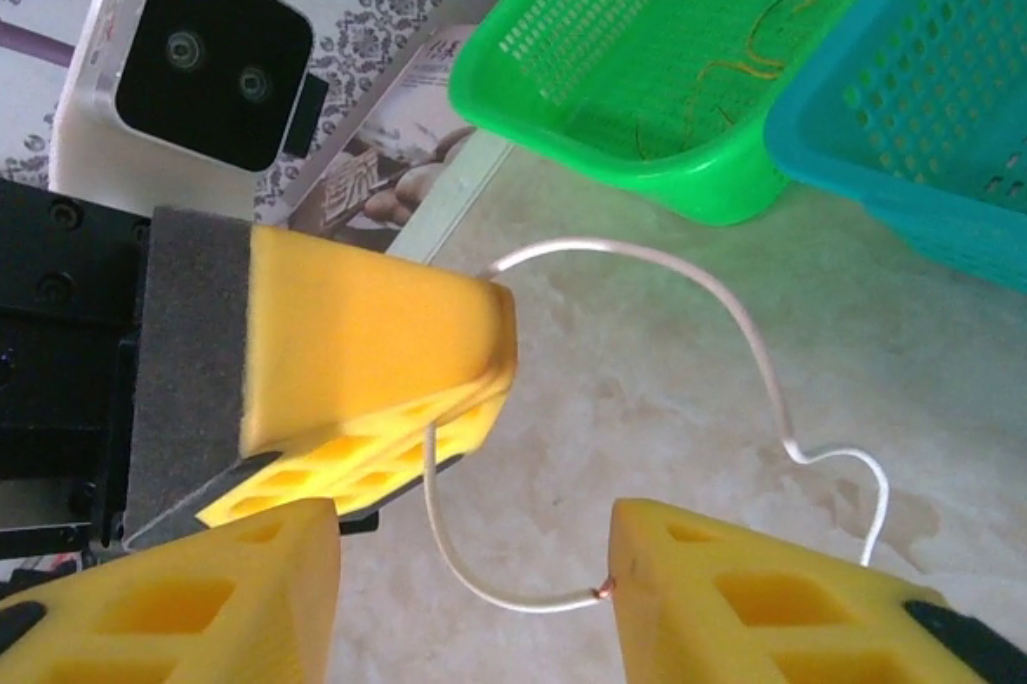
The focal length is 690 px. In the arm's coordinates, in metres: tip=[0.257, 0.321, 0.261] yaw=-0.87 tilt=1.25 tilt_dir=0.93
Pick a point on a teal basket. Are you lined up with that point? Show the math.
Teal basket: pixel (901, 118)
Spot straight below the gripper: below the picture
Offset right in the picture: about 0.110 m
Offset up in the picture: about 0.220 m
Picture right, in the arm's axes = (cos(yaw), sin(yaw)) = (cos(-0.87), sin(-0.87)) = (0.645, -0.764)
Picture up, in the arm's axes = (-sin(yaw), cos(yaw)) = (0.764, 0.645)
Move = offset right * picture right + offset up * picture up = 0.110 * (0.645, -0.764) + 0.220 * (0.764, 0.645) = (0.239, 0.058) m
Goal = tip + move = (0.257, 0.321) + (0.239, 0.058) = (0.496, 0.379) m
Distance to move = sqrt(0.239^2 + 0.058^2) = 0.246 m
Lined up (within 0.02 m)? 0.246 >= 0.02, so no
